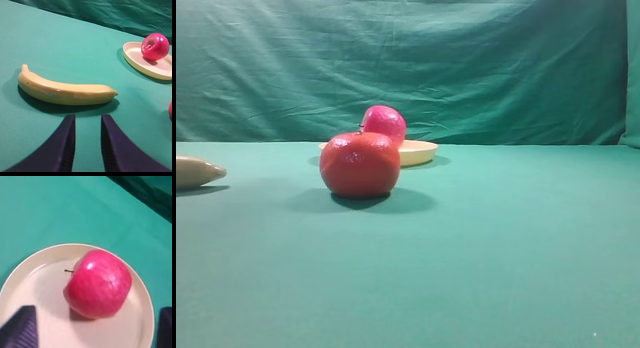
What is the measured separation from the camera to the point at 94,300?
0.319 metres

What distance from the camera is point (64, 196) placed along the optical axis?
1.486 feet

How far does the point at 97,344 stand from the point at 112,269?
96 millimetres

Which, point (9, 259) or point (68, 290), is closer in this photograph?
point (68, 290)

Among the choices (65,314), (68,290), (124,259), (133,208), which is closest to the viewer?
(68,290)

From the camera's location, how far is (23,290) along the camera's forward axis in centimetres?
37.3

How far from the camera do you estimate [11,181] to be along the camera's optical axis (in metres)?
0.452

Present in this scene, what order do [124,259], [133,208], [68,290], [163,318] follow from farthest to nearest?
[133,208]
[124,259]
[68,290]
[163,318]

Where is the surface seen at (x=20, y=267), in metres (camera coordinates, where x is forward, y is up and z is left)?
(0.370, -0.006, 0.078)

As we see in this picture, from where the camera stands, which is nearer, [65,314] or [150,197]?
[65,314]

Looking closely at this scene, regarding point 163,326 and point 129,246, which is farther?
point 129,246

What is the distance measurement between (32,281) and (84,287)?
0.295 feet

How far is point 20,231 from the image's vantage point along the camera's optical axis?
0.417m

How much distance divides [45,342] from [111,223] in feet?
0.626

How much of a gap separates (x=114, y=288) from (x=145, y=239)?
145 mm

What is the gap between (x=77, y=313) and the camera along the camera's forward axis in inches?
13.63

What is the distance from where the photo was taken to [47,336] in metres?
0.357

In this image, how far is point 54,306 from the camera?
37.3 cm

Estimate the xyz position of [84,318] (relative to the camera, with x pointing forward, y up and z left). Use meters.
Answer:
(0.372, -0.067, 0.002)

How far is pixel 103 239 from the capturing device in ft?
1.408

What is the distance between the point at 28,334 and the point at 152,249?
349mm

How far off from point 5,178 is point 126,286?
0.255 metres

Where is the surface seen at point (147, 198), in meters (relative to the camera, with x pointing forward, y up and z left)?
(0.496, 0.105, -0.101)
